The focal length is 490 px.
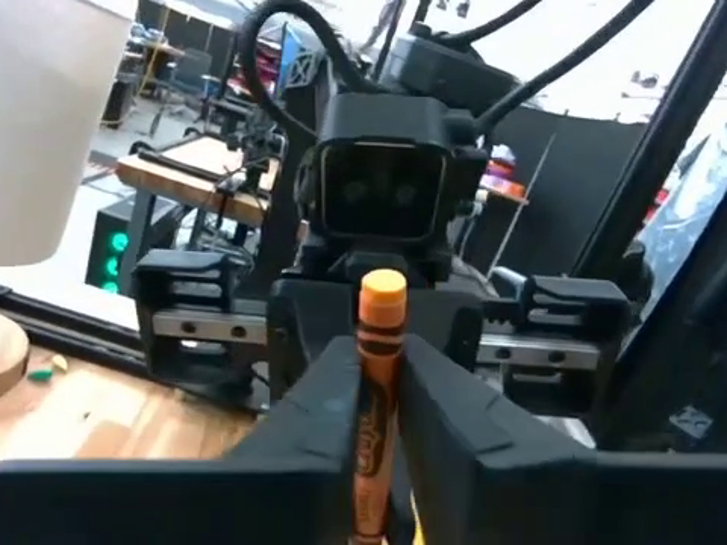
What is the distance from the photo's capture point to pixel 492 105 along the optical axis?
0.223 meters

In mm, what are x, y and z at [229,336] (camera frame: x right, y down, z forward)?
(-54, 26, 194)

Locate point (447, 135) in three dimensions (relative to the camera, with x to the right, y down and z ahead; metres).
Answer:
(0.030, -0.050, 0.181)

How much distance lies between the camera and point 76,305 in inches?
26.65

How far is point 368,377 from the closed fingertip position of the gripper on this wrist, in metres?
0.011

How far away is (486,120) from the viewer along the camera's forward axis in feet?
0.705

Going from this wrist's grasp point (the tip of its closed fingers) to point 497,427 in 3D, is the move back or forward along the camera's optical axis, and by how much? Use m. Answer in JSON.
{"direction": "back", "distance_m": 0.043}

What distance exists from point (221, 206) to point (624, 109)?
3.445 m

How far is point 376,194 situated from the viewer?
18.8 cm

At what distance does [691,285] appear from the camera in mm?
2228

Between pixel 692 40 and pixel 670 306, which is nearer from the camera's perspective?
pixel 692 40

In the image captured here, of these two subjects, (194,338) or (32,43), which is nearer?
(194,338)

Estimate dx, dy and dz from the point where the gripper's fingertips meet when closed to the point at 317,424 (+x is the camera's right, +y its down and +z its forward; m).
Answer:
(-0.010, 0.001, -0.043)

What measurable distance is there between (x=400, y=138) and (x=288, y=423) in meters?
0.129

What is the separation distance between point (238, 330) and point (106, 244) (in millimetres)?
2095

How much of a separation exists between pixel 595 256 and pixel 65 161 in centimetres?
56.1

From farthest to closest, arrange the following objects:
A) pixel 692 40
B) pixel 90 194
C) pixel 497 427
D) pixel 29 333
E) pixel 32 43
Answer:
pixel 90 194
pixel 29 333
pixel 692 40
pixel 32 43
pixel 497 427

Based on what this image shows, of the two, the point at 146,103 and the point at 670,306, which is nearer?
the point at 670,306

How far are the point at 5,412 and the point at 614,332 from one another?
563mm

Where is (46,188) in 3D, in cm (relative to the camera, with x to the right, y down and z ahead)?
(-28.5, -7.6, 42.1)

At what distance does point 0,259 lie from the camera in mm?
423

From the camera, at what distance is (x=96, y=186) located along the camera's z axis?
3503 mm

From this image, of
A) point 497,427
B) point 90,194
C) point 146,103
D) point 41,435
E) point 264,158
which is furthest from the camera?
point 146,103

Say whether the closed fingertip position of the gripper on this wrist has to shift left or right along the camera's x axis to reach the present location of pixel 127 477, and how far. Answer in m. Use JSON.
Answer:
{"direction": "left", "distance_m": 0.020}

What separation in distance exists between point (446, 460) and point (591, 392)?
156mm

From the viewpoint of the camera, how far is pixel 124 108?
15.811 ft

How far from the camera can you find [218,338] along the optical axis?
0.193 m
